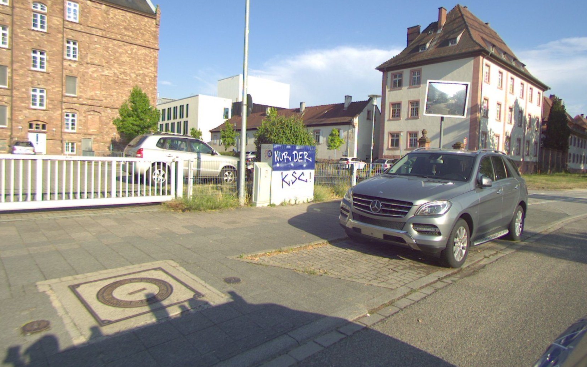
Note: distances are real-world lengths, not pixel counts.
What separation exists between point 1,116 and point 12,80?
3577 mm

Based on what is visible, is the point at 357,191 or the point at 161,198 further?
the point at 161,198

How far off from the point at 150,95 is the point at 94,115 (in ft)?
22.8

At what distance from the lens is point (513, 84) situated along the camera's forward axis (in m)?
40.7

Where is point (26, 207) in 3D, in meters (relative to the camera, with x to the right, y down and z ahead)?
(-5.07, 0.44, 6.56)

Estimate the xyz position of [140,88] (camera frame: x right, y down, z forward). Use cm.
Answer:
(-1563, -934, 3519)

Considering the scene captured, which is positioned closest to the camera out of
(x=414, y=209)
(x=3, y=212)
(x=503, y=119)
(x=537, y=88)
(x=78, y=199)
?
(x=414, y=209)

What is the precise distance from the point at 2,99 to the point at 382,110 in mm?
40092

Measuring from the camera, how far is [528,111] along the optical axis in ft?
146

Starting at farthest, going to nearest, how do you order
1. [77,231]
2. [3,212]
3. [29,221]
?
[3,212]
[29,221]
[77,231]

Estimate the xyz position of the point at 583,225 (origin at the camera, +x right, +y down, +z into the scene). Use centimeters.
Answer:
(729, 101, 929)

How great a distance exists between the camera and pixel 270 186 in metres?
9.46

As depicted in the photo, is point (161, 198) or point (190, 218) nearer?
point (190, 218)

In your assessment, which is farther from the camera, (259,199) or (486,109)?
(486,109)

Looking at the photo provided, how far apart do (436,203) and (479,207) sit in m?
0.97

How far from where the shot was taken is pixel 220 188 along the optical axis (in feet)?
34.4

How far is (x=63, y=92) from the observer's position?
120 ft

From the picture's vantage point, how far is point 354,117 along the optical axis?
146 feet

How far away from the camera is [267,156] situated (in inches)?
379

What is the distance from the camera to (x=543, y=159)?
50072 millimetres

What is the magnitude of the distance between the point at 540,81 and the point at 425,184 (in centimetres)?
5190

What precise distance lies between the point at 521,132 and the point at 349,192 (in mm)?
45658

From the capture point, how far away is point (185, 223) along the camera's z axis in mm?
6780
